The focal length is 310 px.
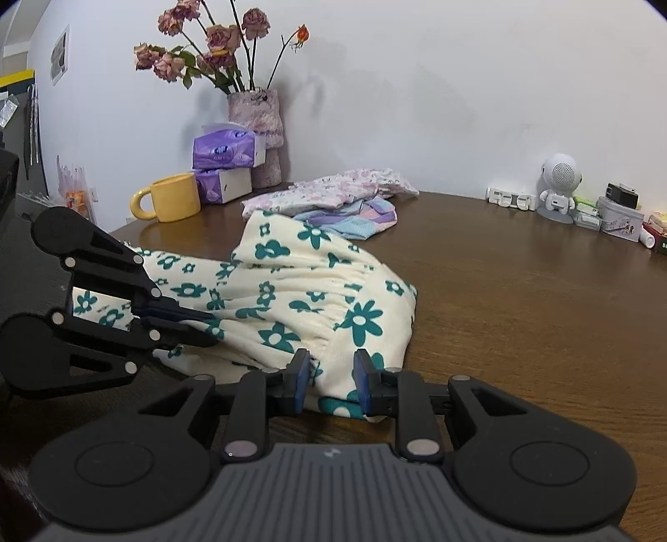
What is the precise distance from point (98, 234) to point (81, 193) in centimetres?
179.2

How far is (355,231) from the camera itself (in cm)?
40.0

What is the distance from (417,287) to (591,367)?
7.09 inches

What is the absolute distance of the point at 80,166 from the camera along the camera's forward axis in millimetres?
1260

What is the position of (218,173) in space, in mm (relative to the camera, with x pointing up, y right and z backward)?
(216, -229, -563)

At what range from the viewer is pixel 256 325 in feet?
0.64

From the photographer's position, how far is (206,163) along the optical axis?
1.851ft

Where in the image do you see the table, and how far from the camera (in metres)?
(522, 284), 0.289 metres

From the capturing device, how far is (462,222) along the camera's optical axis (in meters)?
0.46

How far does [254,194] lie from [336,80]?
0.33 metres

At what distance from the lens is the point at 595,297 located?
0.845ft

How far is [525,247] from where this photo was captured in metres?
0.38

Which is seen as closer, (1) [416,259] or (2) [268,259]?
(2) [268,259]

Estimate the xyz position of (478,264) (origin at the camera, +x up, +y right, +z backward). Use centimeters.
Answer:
(2.1, 16.6, -33.1)

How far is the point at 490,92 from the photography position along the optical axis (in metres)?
0.49

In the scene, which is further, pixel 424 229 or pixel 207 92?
pixel 207 92

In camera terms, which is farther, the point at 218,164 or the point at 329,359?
the point at 218,164

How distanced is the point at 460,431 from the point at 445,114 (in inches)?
25.83
